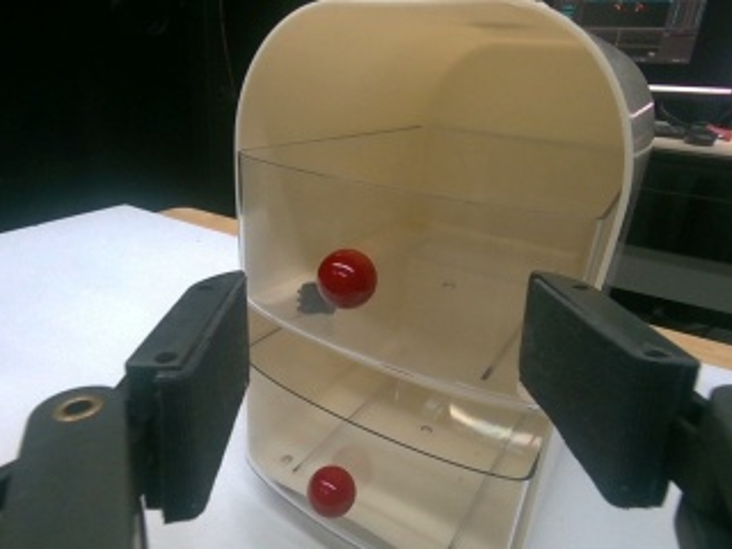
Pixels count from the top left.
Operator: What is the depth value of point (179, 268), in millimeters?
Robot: 494mm
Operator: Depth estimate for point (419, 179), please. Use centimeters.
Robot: 30.1cm
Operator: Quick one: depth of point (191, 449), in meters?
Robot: 0.067m
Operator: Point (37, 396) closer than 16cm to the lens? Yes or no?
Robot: no
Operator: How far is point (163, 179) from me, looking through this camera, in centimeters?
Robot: 158.2cm
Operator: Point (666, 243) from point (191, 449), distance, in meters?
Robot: 2.096m
